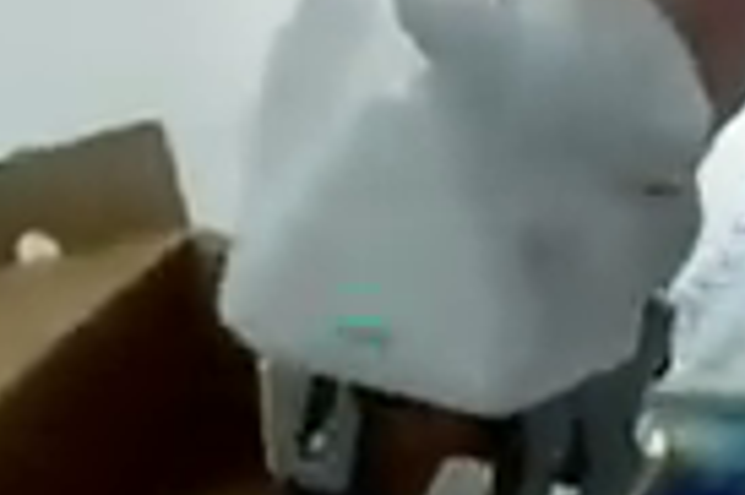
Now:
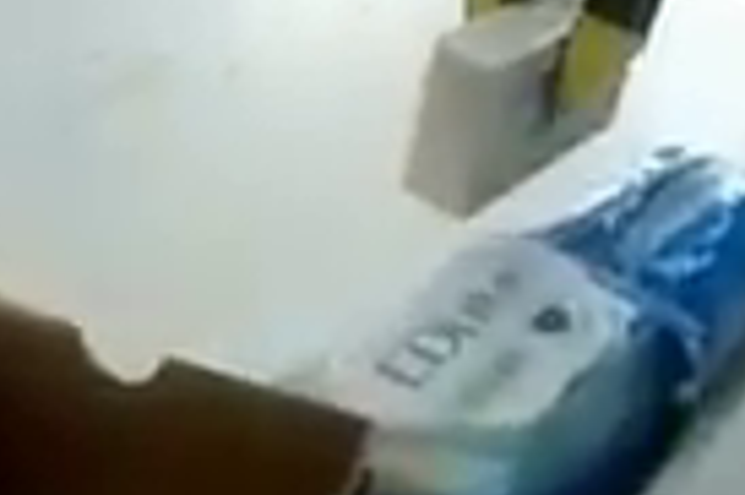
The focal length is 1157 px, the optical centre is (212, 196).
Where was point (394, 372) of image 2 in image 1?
hidden
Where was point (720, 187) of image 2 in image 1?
out of view
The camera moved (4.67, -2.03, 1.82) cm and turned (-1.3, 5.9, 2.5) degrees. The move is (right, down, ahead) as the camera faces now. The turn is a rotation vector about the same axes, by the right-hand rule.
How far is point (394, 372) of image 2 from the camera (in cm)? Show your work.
Same point in image 1: hidden, so can't triangulate
Depth ≈ 35.7 cm
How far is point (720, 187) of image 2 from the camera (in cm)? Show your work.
Same point in image 1: out of view, so can't triangulate
Depth ≈ 47.0 cm
